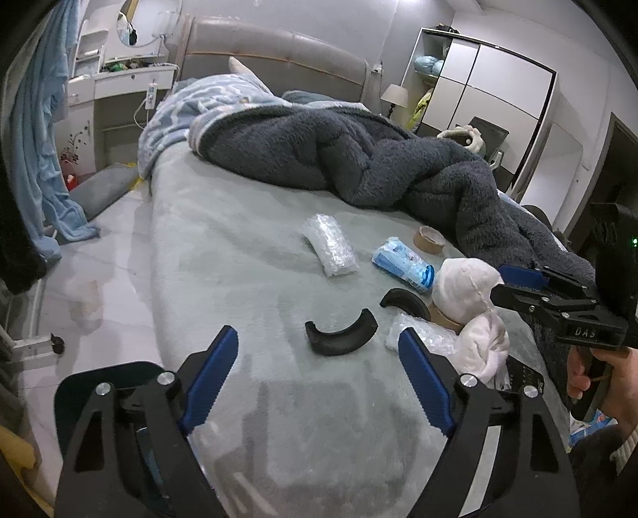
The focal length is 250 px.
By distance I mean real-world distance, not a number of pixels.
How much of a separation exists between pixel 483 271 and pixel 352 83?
2064 mm

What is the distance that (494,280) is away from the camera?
180 mm

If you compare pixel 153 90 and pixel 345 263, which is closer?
pixel 345 263

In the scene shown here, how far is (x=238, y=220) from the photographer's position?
10.75 inches

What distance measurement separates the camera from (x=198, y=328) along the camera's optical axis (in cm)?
17.6

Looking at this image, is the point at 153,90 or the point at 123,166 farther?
the point at 123,166

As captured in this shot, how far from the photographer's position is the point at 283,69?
1.272 m

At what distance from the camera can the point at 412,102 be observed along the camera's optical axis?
6.999 ft

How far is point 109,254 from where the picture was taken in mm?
675

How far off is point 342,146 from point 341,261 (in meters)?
0.206

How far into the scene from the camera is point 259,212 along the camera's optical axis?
0.295 meters

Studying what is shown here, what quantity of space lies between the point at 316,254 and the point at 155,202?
30.2cm

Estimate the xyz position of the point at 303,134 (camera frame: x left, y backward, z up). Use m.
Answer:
(0.019, -0.317, 0.187)

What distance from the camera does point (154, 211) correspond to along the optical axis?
0.324 metres

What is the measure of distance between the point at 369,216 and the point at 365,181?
0.065m

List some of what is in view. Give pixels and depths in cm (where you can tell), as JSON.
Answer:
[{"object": "grey-green bed sheet", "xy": [223, 255], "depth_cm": 23.1}, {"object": "dark fleece blanket", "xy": [359, 159], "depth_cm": 36.8}, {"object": "blue tissue pack", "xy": [403, 265], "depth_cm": 25.3}, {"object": "brown tape core", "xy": [429, 239]}, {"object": "wardrobe", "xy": [479, 104], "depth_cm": 145.6}, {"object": "bubble-wrap roll", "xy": [329, 249], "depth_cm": 23.8}]

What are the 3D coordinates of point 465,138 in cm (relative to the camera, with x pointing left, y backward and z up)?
(-116.6, -146.9, 98.5)

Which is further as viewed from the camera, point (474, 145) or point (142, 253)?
point (474, 145)
